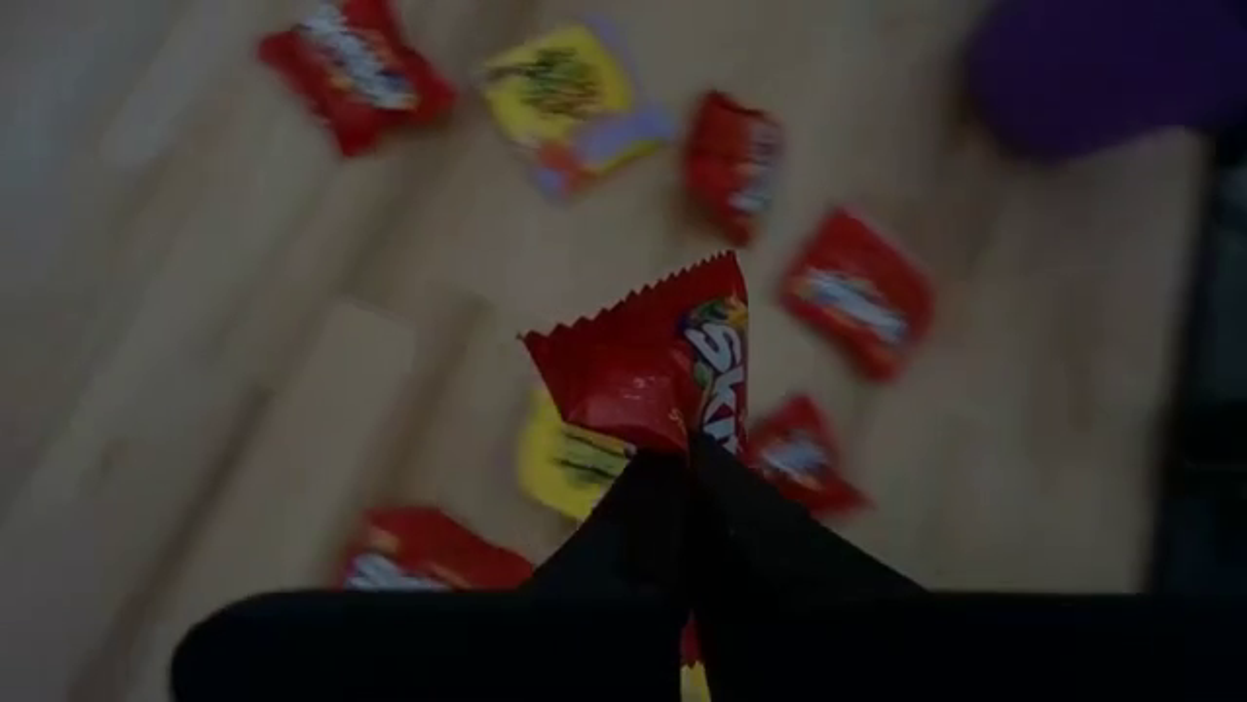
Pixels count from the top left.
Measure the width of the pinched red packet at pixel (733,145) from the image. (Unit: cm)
4.9
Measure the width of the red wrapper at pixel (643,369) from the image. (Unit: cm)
2.5
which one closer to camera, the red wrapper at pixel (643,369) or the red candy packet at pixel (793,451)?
red wrapper
